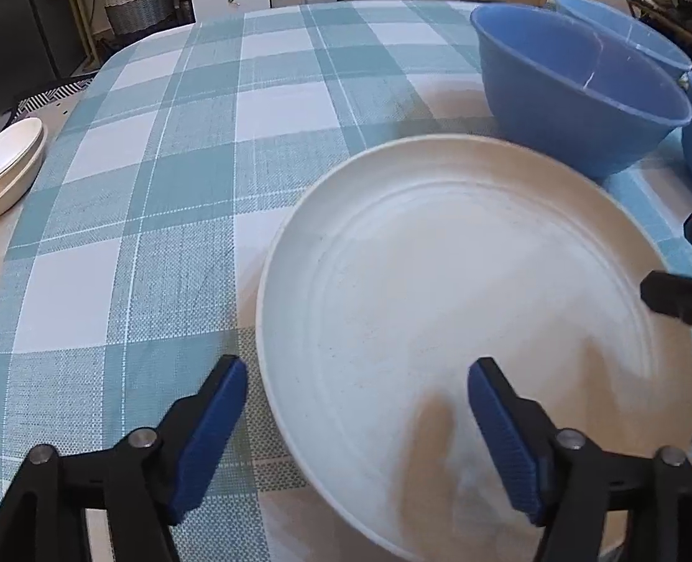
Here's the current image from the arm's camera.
What's the z-distance of the checked table located at (x=218, y=132) from the camera?
1: 0.68 meters 2: 0.32 meters
2
what depth is the large cream plate located at (x=461, y=306) at
1: 0.20 meters 2: 0.13 meters
1
the depth at pixel (x=124, y=198)?
1: 0.27 meters 2: 0.15 meters 3: 0.98 meters 4: 0.52 meters
1
Report the point-to-point distance between the large cream plate located at (x=461, y=306) and the checked table located at (x=218, y=132).
1: 0.26 meters 2: 0.12 meters 3: 0.39 meters 4: 0.17 meters
1
In the actual world, pixel (x=124, y=198) is how far from pixel (x=245, y=4)?
1: 2.01 meters 2: 0.95 meters 3: 0.45 meters
1
Please report how much more distance separates the camera from pixel (x=554, y=187) than from pixel (x=348, y=423).
1: 0.06 meters 2: 0.26 meters 3: 0.12 meters
1
